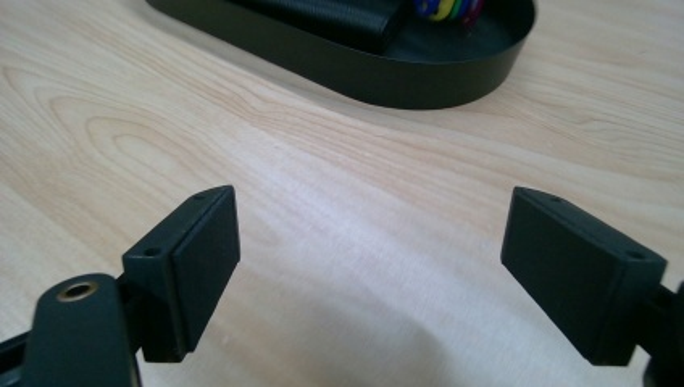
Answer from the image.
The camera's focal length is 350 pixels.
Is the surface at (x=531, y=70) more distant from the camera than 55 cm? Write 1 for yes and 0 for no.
0
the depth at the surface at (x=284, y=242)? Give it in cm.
14.4 cm
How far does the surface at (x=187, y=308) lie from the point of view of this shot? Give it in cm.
6.8 cm
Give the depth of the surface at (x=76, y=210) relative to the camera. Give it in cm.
14.9 cm
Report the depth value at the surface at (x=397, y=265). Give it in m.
0.140 m
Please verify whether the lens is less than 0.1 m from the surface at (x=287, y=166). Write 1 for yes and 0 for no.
0
